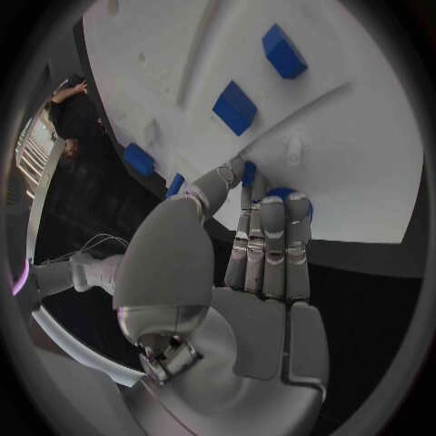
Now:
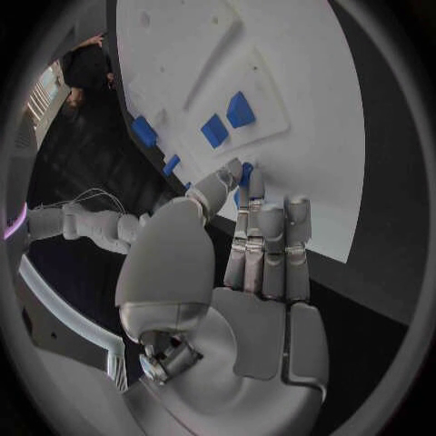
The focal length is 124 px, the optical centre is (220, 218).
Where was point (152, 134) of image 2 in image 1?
[147, 159]
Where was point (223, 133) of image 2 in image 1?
[250, 109]
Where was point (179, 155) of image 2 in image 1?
[182, 173]
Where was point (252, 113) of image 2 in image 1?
[302, 57]
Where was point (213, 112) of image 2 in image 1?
[226, 80]
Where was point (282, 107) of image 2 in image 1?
[340, 44]
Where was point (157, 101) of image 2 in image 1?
[144, 110]
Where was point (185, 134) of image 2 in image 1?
[186, 142]
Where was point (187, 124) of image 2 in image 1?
[187, 126]
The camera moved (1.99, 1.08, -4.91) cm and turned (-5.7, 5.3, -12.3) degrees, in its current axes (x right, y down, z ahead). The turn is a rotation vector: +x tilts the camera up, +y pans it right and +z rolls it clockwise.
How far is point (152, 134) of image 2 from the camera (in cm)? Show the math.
In image 1: (147, 159)
Lens distortion: too large to triangulate
Depth ≈ 23.2 cm
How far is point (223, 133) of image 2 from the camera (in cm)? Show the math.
In image 1: (250, 109)
Lens distortion: too large to triangulate
Depth ≈ 10.4 cm
